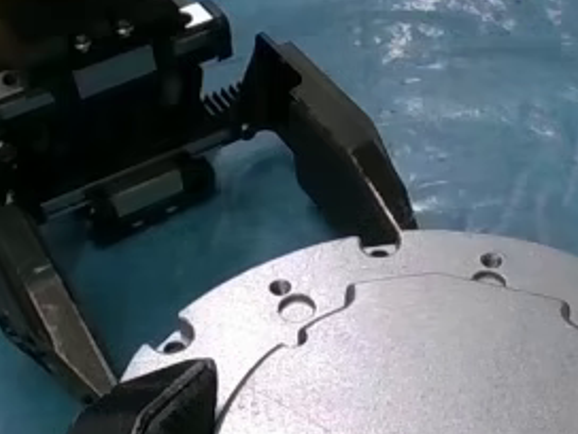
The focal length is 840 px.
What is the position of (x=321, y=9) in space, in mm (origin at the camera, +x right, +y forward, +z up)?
(13, 319, 75)

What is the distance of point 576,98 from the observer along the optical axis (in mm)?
244

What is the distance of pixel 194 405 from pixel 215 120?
143 millimetres

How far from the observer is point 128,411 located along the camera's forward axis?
0.276 ft

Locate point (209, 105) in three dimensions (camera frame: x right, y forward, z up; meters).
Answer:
(-0.021, 0.229, 0.029)

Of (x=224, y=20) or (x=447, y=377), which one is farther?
(x=224, y=20)

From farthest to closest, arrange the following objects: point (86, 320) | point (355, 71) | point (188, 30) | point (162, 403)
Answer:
point (355, 71) > point (188, 30) > point (86, 320) > point (162, 403)

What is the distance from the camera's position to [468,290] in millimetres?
106

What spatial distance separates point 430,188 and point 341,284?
112 millimetres

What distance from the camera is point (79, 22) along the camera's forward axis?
19.2 cm

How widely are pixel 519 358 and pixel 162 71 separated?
0.433 feet

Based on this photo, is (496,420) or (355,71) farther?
(355,71)

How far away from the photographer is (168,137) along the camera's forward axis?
0.223 metres

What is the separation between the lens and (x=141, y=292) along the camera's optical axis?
8.39 inches

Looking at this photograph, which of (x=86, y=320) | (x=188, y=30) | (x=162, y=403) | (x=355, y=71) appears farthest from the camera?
(x=355, y=71)

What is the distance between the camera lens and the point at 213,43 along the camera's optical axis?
208mm

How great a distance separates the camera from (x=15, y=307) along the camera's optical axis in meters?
0.169

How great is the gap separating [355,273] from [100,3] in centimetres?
10.8

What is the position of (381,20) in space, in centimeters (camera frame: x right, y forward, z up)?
(3.3, 30.3, 6.8)

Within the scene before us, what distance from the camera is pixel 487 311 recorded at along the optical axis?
10.3cm

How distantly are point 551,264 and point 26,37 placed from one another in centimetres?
12.5

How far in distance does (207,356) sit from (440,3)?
228 mm
